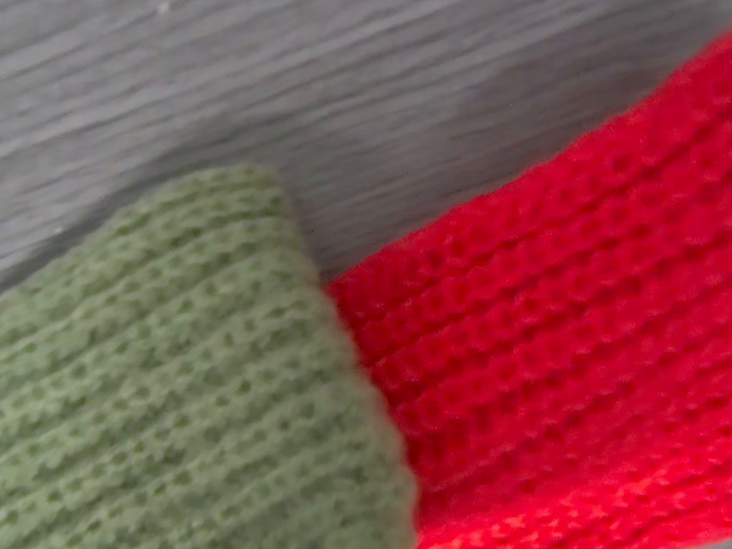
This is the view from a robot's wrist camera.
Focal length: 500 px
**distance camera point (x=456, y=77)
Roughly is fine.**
I'd say 10 centimetres.

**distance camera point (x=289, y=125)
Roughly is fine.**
I'd say 10 centimetres.

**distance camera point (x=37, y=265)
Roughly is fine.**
I'd say 11 centimetres.

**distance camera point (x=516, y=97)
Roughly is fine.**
I'd say 10 centimetres.

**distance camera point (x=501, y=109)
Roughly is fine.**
I'd say 10 centimetres.

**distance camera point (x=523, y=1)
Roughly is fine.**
I'd say 10 centimetres.

